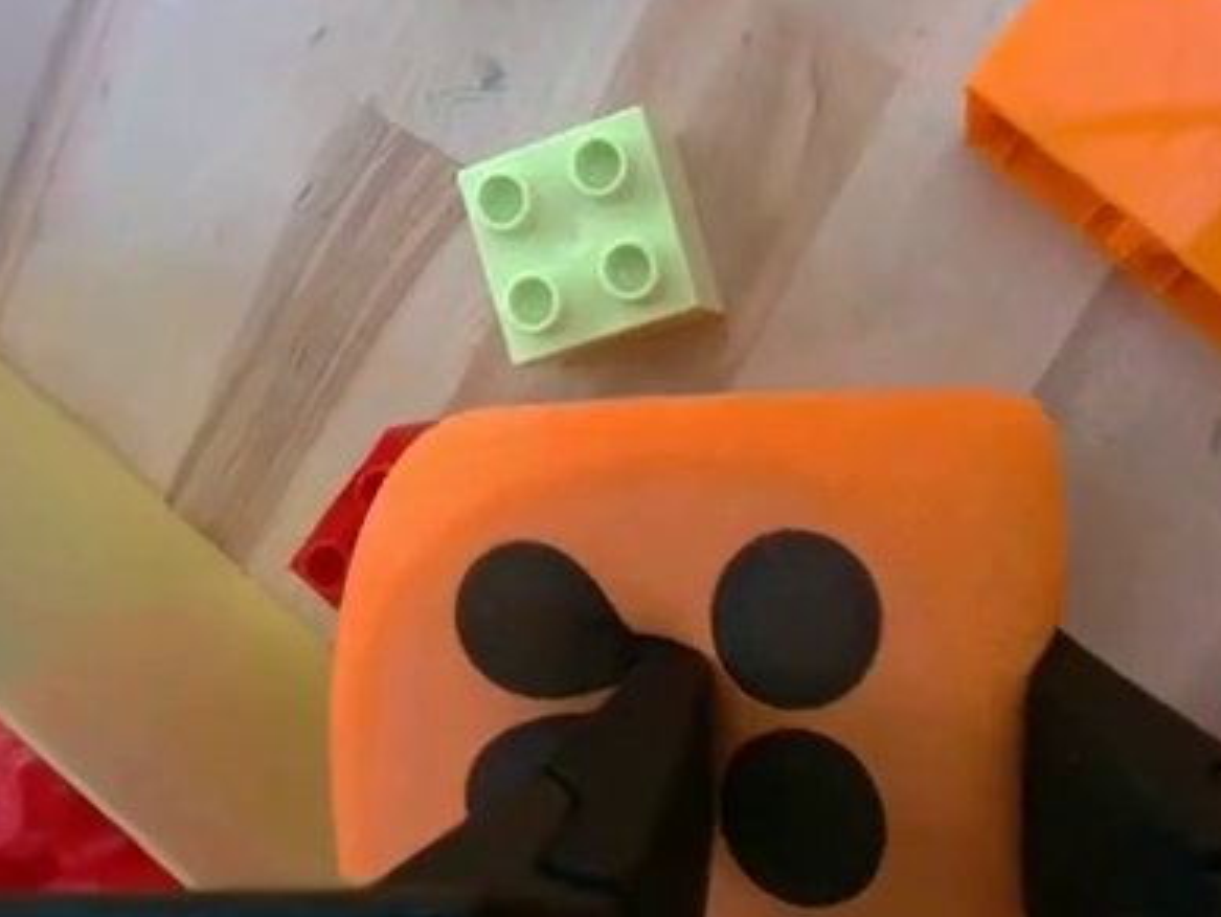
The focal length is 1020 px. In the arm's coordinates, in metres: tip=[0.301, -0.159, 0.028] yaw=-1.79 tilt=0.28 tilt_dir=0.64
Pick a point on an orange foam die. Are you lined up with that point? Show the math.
Orange foam die: pixel (695, 598)
Going straight down, the gripper lands at: (843, 675)
Gap right in the image ≈ -0.012 m
Gap up in the image ≈ 0.013 m
Image right, in the arm's axes = (cos(yaw), sin(yaw)) = (cos(-1.79), sin(-1.79)) = (-0.217, -0.976)
Image up, in the arm's axes = (-sin(yaw), cos(yaw)) = (0.976, -0.217)
Move = gap right × image right + gap up × image up = -0.012 × (-0.217, -0.976) + 0.013 × (0.976, -0.217) = (0.015, 0.009) m
New position = tip + move = (0.301, -0.159) + (0.015, 0.009) = (0.316, -0.150) m
Length of the move = √(0.015² + 0.009²) = 0.017 m
Lined up (within 0.02 m)? 0.017 < 0.02, so yes
